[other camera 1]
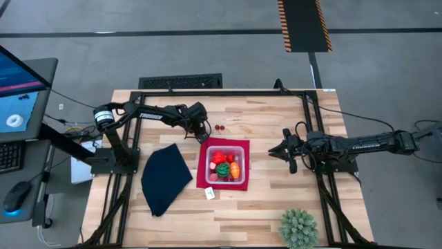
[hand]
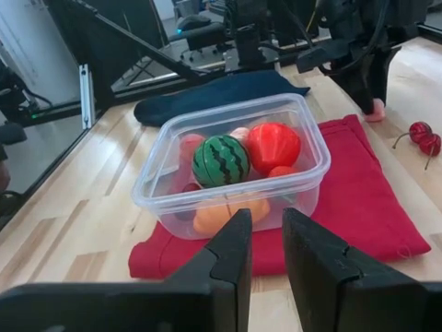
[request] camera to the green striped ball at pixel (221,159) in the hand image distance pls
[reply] Approximately 299 mm.
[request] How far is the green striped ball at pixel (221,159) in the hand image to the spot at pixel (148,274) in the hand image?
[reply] Approximately 124 mm.
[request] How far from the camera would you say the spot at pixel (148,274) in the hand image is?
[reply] Approximately 259 mm.
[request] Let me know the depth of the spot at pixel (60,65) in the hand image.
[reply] Approximately 3539 mm.
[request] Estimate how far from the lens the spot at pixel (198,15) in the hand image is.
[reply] Approximately 1018 mm.
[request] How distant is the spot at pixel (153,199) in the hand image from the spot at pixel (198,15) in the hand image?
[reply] Approximately 940 mm.
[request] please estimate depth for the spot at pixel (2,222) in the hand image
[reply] Approximately 404 mm.
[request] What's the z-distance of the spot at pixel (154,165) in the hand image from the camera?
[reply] Approximately 301 mm.
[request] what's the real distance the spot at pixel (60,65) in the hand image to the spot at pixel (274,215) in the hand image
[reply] Approximately 3981 mm.
